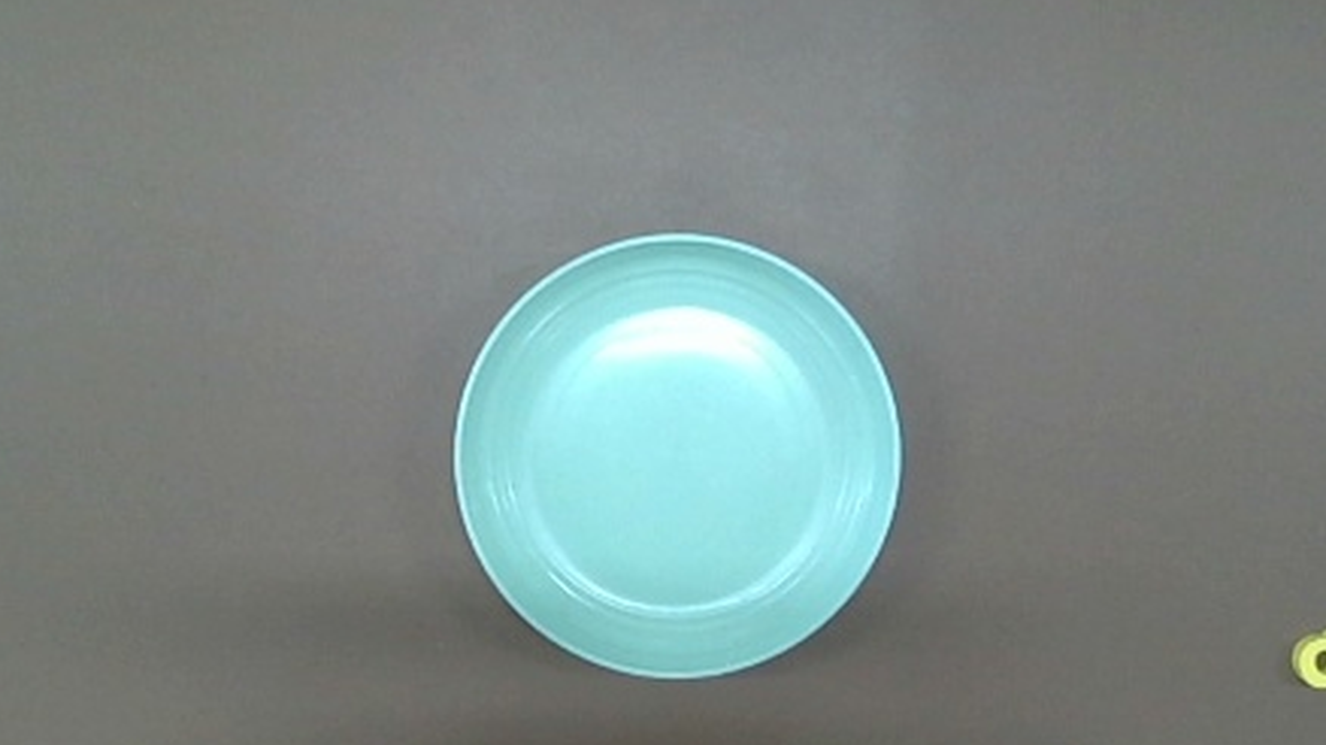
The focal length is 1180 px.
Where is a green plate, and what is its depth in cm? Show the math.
Position in the image: (679, 419)
Endpoints: (455, 457), (900, 457)
Size in the image = 900 - 455 = 445 px
Actual size ≈ 19.8 cm
Depth = focal length * actual size / size in the image = 1180 * 19.8 / 445 = 52.5 cm
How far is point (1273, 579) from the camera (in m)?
0.55
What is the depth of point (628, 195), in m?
0.54
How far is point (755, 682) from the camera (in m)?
0.55
